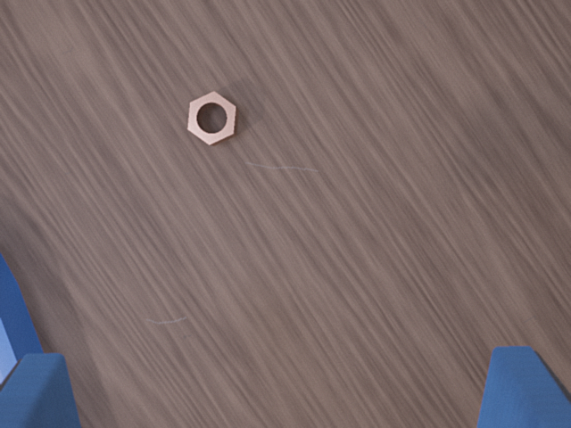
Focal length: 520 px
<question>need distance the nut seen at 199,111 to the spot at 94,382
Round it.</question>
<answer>4 inches.</answer>
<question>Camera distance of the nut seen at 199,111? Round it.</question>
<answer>7 inches.</answer>
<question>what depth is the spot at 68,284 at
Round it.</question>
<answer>8 inches.</answer>
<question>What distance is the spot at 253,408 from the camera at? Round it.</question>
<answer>8 inches.</answer>
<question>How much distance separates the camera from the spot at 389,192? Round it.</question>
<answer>7 inches.</answer>
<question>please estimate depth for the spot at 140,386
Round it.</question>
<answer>8 inches.</answer>
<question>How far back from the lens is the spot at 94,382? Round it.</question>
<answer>8 inches.</answer>
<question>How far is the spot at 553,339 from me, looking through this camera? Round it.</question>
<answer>7 inches.</answer>
